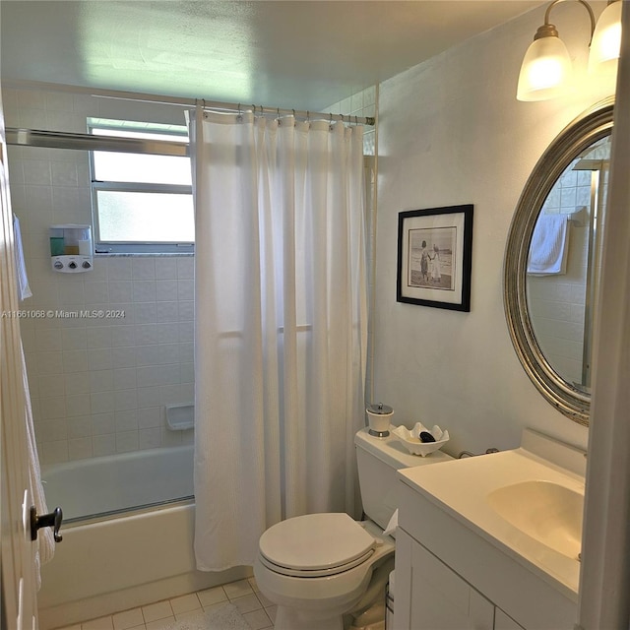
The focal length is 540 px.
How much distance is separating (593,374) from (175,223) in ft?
10.1

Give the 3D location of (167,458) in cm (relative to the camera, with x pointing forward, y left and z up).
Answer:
(337, 92, -89)

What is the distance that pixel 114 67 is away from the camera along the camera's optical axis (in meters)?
2.35

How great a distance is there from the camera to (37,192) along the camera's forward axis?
2.94m

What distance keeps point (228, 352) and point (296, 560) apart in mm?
907

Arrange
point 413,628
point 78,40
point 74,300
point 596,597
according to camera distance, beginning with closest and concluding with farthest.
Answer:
point 596,597
point 413,628
point 78,40
point 74,300

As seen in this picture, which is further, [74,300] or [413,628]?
[74,300]

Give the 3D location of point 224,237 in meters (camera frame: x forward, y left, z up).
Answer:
(2.34, 0.39, 0.34)

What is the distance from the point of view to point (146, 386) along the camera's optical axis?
3307 millimetres

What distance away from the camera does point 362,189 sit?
2578 millimetres

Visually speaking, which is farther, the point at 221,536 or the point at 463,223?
the point at 221,536

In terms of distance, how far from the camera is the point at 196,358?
7.75 feet

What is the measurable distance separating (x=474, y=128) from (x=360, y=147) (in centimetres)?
69

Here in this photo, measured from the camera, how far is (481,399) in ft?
6.64

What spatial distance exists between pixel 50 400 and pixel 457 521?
253cm

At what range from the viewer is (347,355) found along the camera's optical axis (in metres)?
2.62

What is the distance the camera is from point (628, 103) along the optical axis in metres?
0.56

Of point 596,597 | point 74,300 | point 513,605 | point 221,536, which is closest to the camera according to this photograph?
point 596,597

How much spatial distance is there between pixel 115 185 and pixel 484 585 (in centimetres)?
283

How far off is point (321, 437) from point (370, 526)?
1.53 ft

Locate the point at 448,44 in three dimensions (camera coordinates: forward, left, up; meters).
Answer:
(2.05, -0.51, 1.03)

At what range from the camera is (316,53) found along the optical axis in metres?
2.15

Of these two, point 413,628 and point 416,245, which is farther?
point 416,245
